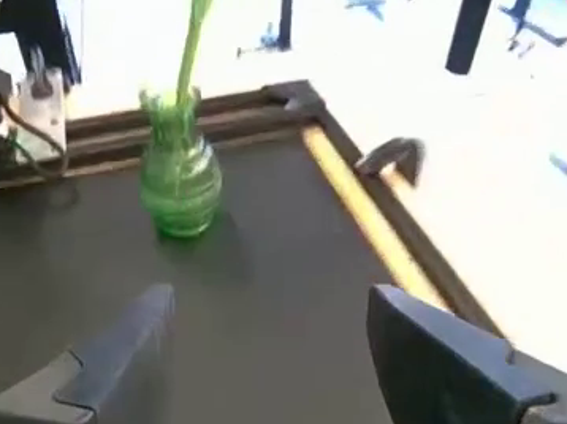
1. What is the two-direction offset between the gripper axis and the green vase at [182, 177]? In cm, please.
left: 5.4 cm, down: 6.5 cm
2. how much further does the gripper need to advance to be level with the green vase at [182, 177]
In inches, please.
about 12.5 in
